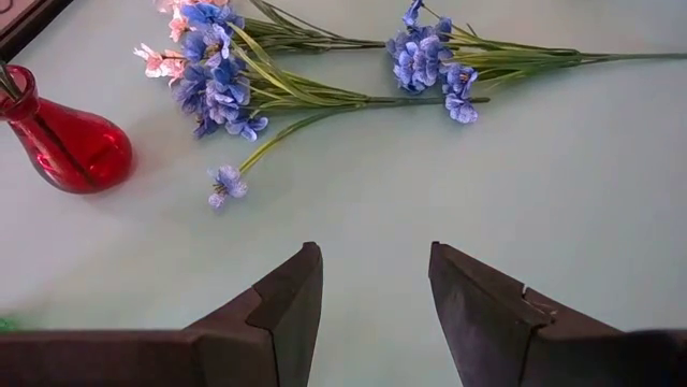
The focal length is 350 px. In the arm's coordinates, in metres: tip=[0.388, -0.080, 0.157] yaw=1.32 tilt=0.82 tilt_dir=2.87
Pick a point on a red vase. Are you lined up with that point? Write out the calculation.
Red vase: pixel (77, 145)
Going straight down, the gripper lands at: (357, 323)
Offset right in the picture ≈ -0.215 m
Offset up in the picture ≈ 0.123 m
Picture right, in the arm's axes = (cos(yaw), sin(yaw)) = (cos(1.32), sin(1.32)) = (0.248, 0.969)
Picture up, in the arm's axes = (-sin(yaw), cos(yaw)) = (-0.969, 0.248)
Move = offset right * picture right + offset up * picture up = -0.215 * (0.248, 0.969) + 0.123 * (-0.969, 0.248) = (-0.173, -0.178) m
Target = tip + move = (0.388, -0.080) + (-0.173, -0.178) = (0.215, -0.258) m
Distance to move = sqrt((-0.173)^2 + (-0.178)^2) = 0.248 m
Lined up (within 0.02 m)? 0.248 >= 0.02, so no
